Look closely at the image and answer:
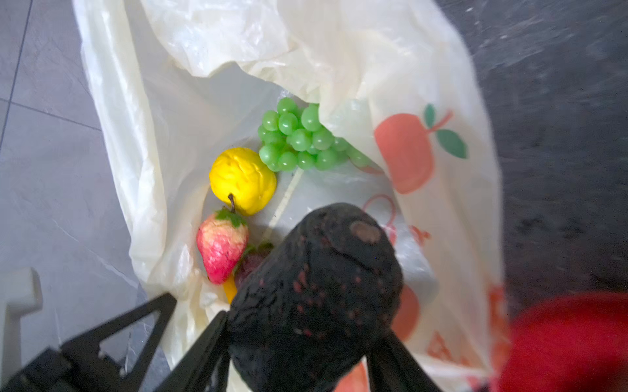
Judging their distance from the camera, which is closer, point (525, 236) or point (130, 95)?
point (130, 95)

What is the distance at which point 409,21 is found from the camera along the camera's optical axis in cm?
9.3

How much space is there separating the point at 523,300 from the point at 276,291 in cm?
17.9

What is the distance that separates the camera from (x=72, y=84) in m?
0.385

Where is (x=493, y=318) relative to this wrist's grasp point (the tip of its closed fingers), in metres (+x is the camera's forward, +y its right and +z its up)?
(0.013, 0.095, -0.005)

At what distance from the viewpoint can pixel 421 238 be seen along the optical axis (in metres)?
0.117

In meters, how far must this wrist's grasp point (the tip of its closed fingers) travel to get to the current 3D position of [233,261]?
0.141

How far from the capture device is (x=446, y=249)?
111 millimetres

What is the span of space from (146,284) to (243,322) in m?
0.181

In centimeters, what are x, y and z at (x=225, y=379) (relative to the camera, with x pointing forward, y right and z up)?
(8.1, -2.8, -6.3)

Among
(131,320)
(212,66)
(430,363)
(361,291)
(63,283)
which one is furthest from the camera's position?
(63,283)

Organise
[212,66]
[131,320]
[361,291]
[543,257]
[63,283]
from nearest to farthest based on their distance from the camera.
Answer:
[361,291]
[212,66]
[543,257]
[131,320]
[63,283]

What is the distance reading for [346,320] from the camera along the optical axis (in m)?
0.067

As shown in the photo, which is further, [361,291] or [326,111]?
[326,111]

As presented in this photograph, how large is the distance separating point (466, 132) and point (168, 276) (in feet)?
0.828

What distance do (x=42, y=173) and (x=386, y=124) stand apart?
0.526 metres

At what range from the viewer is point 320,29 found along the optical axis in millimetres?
97

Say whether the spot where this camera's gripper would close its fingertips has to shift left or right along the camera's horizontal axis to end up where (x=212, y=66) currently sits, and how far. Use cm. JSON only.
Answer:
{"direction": "left", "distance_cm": 4.0}

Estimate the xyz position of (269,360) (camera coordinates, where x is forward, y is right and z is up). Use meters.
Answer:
(0.073, -0.010, -0.051)

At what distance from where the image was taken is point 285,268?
2.91 inches

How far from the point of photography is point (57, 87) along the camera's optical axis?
14.57 inches

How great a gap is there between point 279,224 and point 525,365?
210 mm

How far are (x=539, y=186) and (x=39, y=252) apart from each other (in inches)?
25.04

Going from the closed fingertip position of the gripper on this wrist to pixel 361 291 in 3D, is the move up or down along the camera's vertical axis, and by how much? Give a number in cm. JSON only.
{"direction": "up", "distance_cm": 2.3}

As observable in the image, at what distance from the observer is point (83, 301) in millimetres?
408

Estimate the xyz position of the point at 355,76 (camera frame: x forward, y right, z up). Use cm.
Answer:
(12.1, 3.0, 6.2)
